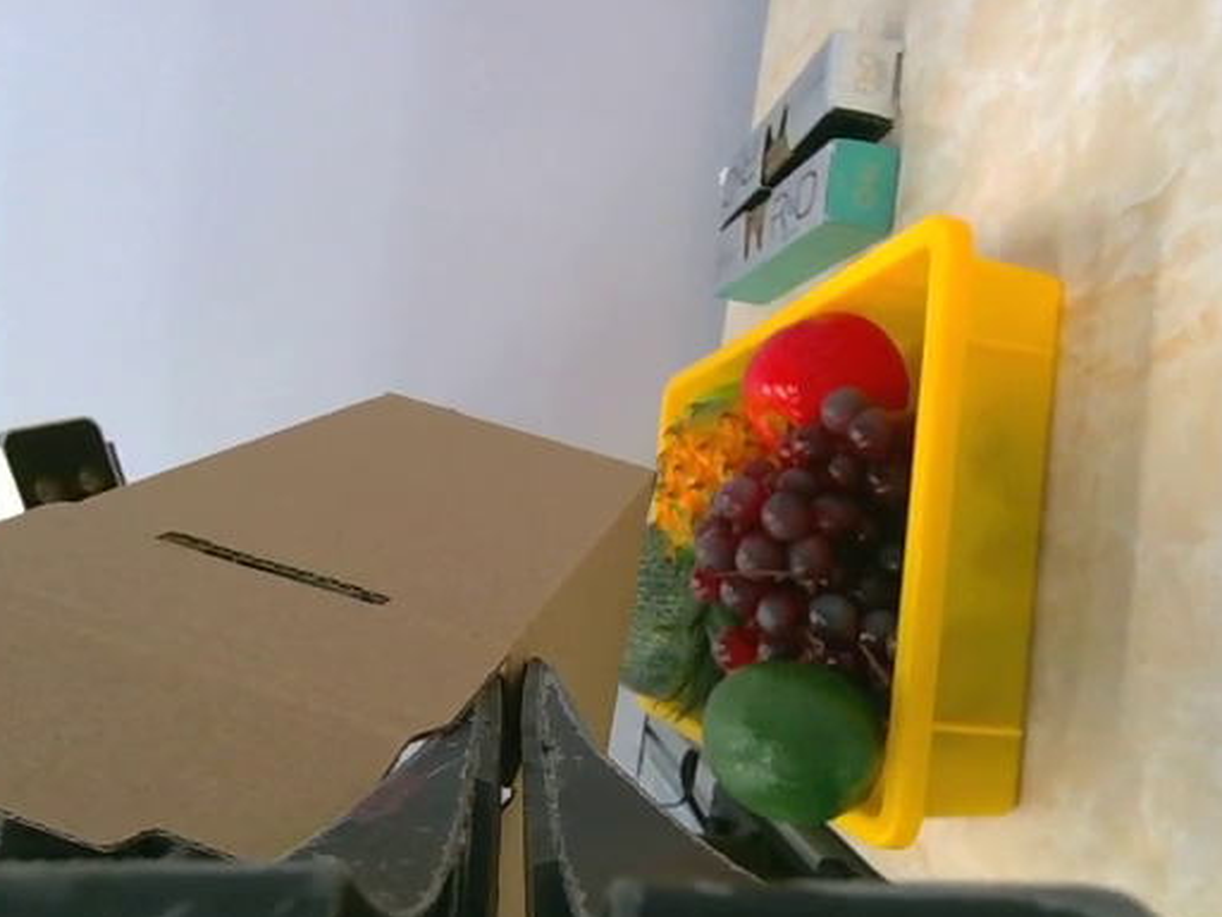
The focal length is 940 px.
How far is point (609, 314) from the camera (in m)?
0.817
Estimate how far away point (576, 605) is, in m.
0.183
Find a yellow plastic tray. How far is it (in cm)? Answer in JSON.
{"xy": [974, 321], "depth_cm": 35.8}
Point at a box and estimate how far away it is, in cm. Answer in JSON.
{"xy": [836, 204], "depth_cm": 51.0}
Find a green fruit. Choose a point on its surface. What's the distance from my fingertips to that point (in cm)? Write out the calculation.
Where the fingertips would meet: pixel (518, 684), depth ≈ 14.9 cm
Green fruit: pixel (793, 734), depth ≈ 35.3 cm
Ahead = object depth − fingertip depth = 35.3 − 14.9 = 20.4 cm
Right of the fingertips ≈ 9.9 cm
Down from the fingertips ≈ 4.7 cm
Total distance = √(ahead² + right² + down²) = √(20.4² + 9.9² + 4.7²) = 23.2 cm
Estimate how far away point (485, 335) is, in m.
0.806
